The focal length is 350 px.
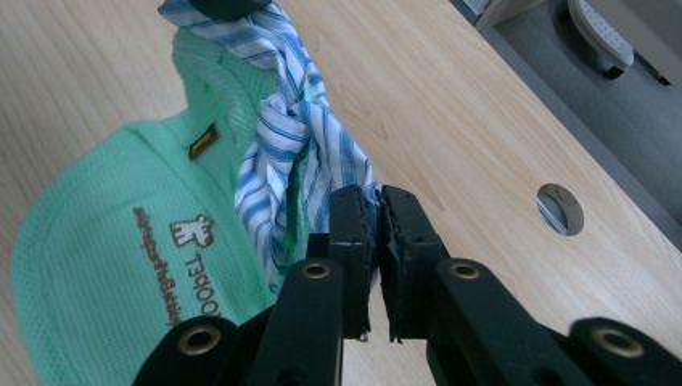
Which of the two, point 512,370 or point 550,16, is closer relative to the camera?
point 512,370

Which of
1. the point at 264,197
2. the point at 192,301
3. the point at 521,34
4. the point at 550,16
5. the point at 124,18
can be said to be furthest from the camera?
the point at 550,16

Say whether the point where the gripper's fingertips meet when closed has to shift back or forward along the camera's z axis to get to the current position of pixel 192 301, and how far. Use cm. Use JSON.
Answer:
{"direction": "forward", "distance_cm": 7.9}

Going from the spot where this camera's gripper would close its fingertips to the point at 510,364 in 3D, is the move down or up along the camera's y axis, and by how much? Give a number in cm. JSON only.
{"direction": "down", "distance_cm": 1.6}

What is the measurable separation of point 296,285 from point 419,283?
0.026 m

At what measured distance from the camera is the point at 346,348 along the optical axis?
21.1cm

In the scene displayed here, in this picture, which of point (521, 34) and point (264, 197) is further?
point (521, 34)

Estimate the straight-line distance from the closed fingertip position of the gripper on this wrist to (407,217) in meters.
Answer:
0.031

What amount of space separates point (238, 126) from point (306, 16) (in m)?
0.219

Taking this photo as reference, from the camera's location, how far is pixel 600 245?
298 mm

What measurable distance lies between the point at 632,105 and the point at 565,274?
4.777 ft

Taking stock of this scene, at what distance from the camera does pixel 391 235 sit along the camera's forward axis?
0.082m

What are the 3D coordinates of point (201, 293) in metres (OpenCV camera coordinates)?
(-0.077, 0.056, 0.194)

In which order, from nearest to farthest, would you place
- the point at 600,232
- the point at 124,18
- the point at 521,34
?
the point at 124,18 < the point at 600,232 < the point at 521,34

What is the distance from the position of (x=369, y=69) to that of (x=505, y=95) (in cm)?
14.3

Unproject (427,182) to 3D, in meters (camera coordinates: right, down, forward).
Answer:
(0.068, -0.008, 0.276)

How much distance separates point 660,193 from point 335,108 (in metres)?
1.383

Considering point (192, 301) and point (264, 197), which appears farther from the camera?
point (192, 301)

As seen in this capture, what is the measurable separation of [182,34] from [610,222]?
1.191 feet

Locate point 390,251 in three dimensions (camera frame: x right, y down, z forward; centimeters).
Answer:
(1.1, 1.4, 8.1)

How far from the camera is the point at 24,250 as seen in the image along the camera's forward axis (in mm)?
186

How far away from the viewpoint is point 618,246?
0.303 meters

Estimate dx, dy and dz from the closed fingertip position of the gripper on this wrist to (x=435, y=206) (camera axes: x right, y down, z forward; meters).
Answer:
(0.064, 0.004, 0.157)

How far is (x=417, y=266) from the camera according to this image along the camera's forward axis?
7.2 centimetres

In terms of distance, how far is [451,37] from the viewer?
0.357 meters

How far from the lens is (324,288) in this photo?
6.3 centimetres

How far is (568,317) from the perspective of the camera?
26.0 centimetres
